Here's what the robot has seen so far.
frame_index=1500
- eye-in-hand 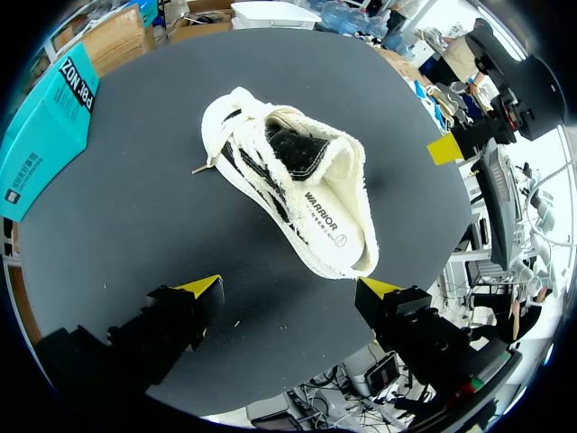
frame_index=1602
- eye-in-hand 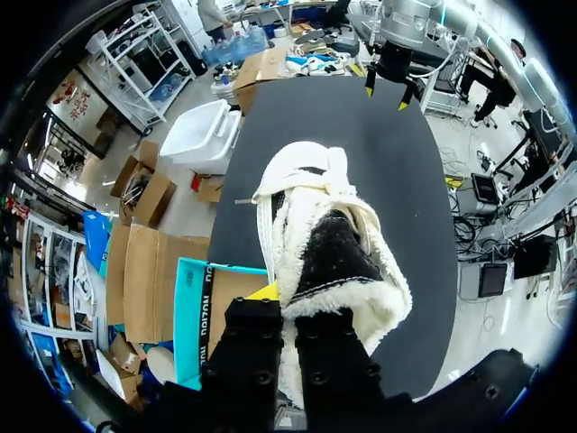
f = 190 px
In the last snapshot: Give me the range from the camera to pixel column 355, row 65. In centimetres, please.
177.5 centimetres

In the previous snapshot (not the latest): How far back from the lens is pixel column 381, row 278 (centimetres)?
23.7 centimetres

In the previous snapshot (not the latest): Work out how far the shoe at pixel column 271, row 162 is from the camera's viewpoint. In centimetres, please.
12.9 centimetres

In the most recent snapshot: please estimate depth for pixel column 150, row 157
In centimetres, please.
136.4 centimetres

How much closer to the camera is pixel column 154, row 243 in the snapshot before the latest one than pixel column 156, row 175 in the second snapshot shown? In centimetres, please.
114.1 centimetres

